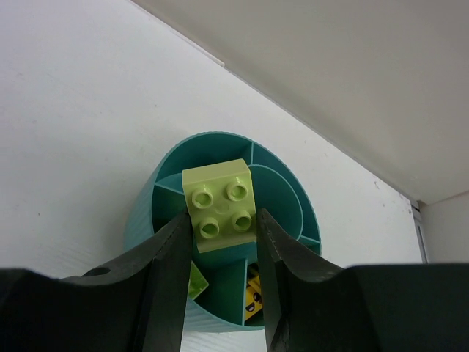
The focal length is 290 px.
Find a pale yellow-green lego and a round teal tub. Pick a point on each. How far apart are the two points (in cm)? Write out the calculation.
Pale yellow-green lego: at (218, 194), depth ≈ 13.3 cm
Round teal tub: at (145, 221), depth ≈ 17.5 cm
Gap across the image ≈ 5.0 cm
Depth gap = 17.5 − 13.3 = 4.2 cm
Straight-line distance = √(gap across the image² + depth gap²) = √(5.0² + 4.2²) = 6.5 cm
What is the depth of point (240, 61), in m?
0.46
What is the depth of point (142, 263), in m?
0.08
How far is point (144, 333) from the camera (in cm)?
6.7
